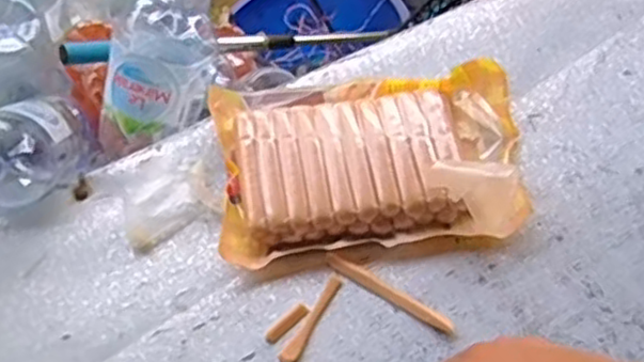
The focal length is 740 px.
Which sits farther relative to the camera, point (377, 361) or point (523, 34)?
point (523, 34)

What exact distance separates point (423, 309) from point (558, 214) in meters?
0.121

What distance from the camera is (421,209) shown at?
0.495 meters

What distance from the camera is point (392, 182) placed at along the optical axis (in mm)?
498

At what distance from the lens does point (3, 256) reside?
0.521 meters

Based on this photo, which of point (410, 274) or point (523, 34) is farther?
point (523, 34)

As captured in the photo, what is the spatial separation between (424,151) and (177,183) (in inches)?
6.96

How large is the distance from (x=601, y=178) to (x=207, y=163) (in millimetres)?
285

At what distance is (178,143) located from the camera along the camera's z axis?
553mm

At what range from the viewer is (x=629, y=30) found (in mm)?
580

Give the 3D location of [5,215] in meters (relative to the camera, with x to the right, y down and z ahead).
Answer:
(-0.225, 0.024, 0.536)

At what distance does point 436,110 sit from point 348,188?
0.288 ft

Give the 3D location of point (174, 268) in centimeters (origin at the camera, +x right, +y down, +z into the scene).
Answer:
(-10.1, 6.0, 51.0)

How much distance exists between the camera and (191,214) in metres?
0.525

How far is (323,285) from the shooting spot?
49.2 centimetres

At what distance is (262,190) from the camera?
50.3 centimetres

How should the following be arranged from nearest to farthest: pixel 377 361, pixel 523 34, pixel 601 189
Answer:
pixel 377 361 → pixel 601 189 → pixel 523 34

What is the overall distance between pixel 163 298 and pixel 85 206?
9.5 cm

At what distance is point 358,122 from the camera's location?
52.7 cm

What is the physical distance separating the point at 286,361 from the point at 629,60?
1.150ft

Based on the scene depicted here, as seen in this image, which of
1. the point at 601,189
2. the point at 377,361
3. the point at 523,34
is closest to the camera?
the point at 377,361

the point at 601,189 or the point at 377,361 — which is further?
the point at 601,189

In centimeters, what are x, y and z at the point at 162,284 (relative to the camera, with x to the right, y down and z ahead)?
(-10.8, 7.0, 50.5)
